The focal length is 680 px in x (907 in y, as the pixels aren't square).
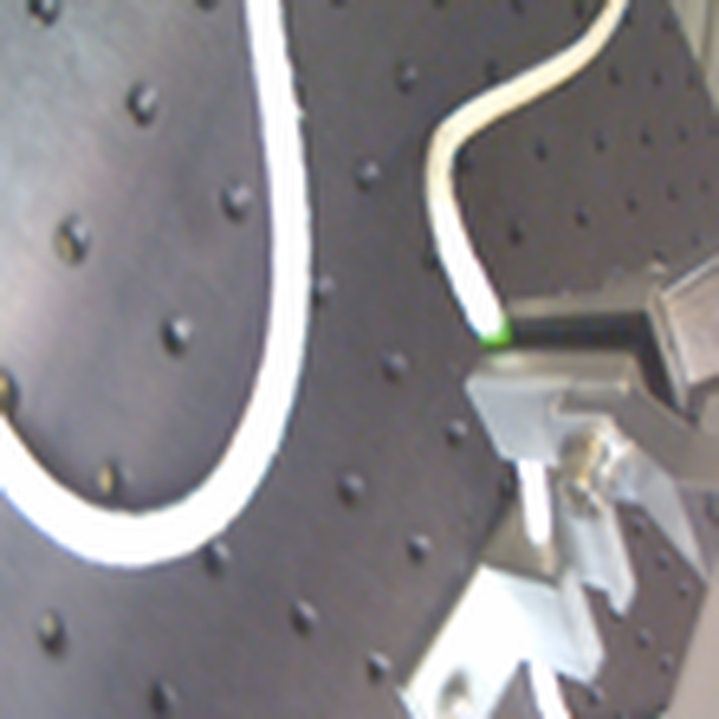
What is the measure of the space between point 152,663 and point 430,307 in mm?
91

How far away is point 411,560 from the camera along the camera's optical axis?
0.166m

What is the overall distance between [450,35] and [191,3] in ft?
0.246

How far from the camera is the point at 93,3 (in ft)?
0.382

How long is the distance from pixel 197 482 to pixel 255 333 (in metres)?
0.026

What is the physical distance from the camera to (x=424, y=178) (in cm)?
16.7

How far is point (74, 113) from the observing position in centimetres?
11.5

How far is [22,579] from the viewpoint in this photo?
4.24 inches

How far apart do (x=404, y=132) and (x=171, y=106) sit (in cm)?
6.1

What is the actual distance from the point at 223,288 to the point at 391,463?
0.172 feet

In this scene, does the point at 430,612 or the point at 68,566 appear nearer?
the point at 68,566

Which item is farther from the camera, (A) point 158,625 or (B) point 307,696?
(B) point 307,696

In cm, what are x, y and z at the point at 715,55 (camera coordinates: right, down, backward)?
(20.5, -13.2, -34.3)

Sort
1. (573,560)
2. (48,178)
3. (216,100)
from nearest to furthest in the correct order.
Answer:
1. (48,178)
2. (216,100)
3. (573,560)

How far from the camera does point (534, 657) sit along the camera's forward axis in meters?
0.184

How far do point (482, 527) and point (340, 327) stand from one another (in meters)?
0.061

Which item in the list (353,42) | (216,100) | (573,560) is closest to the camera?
(216,100)

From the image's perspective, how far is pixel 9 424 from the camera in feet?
0.352

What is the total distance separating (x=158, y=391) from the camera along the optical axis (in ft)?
0.410

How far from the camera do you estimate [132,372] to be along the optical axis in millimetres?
122

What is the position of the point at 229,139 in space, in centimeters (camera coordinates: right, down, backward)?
(-2.6, -3.4, -13.5)

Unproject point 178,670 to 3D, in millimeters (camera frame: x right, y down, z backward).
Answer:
(-36, 46, -126)

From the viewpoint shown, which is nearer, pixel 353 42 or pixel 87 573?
pixel 87 573
